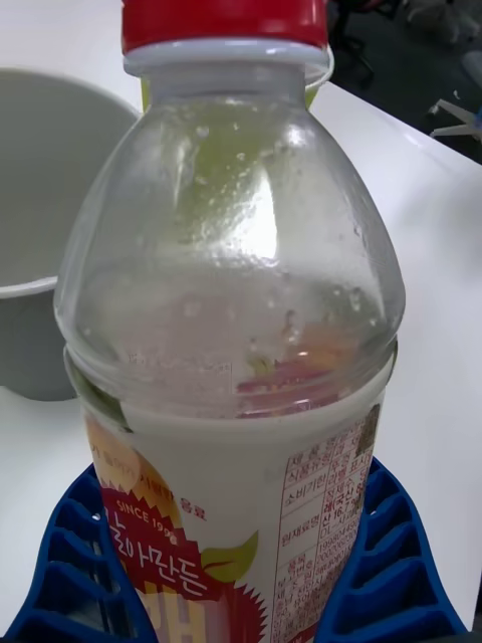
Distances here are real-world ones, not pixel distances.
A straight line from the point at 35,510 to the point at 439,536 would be 400 mm long.
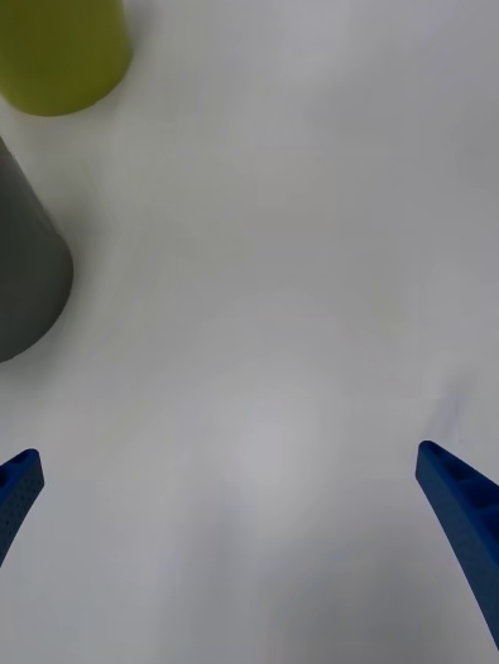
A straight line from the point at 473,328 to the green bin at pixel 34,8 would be 449 mm long.
